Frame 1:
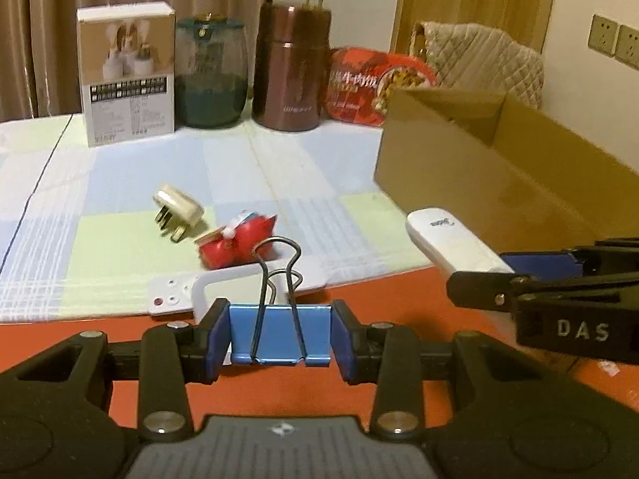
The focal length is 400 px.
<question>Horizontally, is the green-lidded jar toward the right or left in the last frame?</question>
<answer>Left.</answer>
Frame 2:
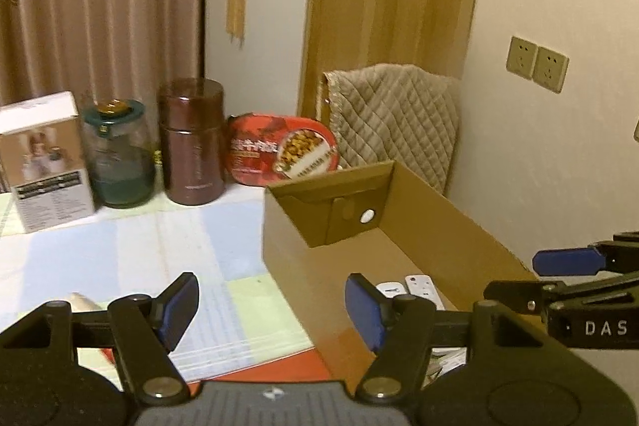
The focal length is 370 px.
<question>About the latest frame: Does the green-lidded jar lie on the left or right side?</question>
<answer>Left.</answer>
